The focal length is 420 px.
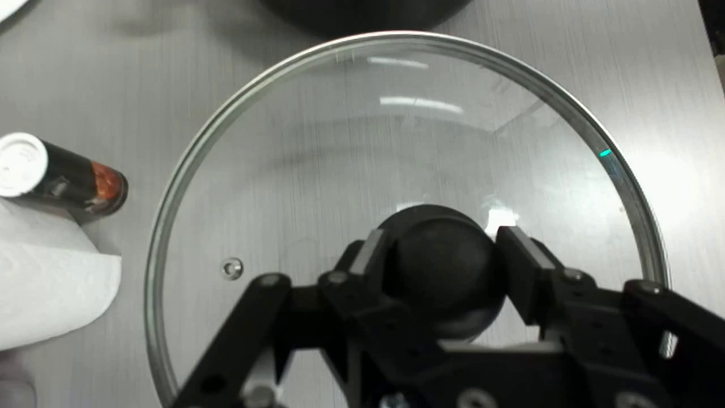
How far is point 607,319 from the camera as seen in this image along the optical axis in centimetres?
9.5

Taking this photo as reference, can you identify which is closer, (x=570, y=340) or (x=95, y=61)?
(x=570, y=340)

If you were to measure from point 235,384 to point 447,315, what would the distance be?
0.09 metres

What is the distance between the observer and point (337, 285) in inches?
4.61

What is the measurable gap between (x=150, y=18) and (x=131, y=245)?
212 mm

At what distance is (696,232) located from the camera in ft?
1.06

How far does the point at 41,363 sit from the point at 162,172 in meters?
0.18

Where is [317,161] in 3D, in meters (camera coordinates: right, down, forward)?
(-0.039, -0.037, 0.350)

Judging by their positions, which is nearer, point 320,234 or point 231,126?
point 231,126

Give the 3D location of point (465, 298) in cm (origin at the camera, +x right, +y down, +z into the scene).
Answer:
(3.6, 3.3, 14.9)

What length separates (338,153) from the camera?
0.35 meters

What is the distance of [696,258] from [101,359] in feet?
1.54

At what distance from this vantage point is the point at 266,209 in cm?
34.4

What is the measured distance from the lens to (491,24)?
0.37 meters

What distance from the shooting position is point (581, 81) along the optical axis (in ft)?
1.15

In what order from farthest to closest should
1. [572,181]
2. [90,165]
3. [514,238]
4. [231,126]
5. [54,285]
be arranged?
1. [572,181]
2. [90,165]
3. [54,285]
4. [231,126]
5. [514,238]

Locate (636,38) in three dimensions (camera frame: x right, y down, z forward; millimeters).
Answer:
(233, -143, 357)

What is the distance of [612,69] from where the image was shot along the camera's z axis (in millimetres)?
352

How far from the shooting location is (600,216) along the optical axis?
0.33 metres

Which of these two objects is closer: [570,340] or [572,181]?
[570,340]

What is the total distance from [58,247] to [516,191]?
1.109 ft

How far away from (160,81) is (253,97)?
0.21 meters

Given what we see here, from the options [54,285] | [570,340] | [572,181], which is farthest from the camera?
[572,181]
